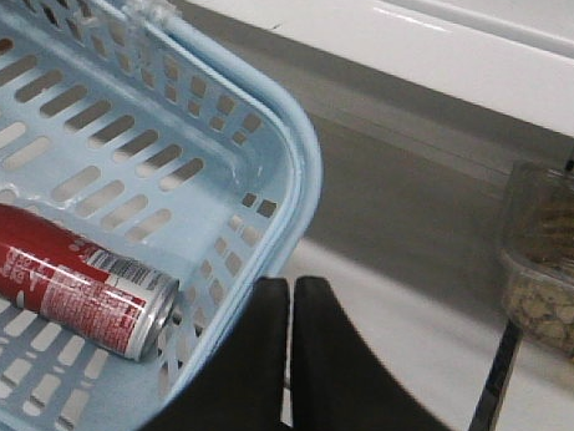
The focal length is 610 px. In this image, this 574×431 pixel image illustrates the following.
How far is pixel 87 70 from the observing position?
1.333 feet

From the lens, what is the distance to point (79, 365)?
34.9 centimetres

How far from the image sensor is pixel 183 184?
0.407 metres

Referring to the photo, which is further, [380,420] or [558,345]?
[558,345]

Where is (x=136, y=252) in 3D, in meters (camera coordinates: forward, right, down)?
(0.402, -0.097, 0.024)

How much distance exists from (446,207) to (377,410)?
57.7 centimetres

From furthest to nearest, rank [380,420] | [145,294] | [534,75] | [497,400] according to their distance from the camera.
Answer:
1. [497,400]
2. [145,294]
3. [534,75]
4. [380,420]

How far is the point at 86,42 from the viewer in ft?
1.226

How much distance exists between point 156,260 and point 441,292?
0.262m

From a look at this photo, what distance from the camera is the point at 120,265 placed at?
0.360 metres

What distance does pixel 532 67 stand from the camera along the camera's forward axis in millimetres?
244

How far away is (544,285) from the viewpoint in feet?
1.499

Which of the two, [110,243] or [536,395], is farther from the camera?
[536,395]

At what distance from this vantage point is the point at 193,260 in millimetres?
396

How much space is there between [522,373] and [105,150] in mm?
347

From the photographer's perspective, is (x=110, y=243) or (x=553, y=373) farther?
(x=553, y=373)

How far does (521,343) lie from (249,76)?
351 mm

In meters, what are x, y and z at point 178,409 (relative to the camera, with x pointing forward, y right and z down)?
(0.075, -0.013, 0.023)

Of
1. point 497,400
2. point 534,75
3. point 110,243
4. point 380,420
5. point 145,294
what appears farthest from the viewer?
point 497,400

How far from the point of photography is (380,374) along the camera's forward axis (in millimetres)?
84

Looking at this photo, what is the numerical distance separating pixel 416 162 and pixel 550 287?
0.260 meters

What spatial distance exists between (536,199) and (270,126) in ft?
1.070

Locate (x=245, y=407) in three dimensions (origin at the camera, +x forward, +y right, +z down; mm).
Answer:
(75, -5, 23)
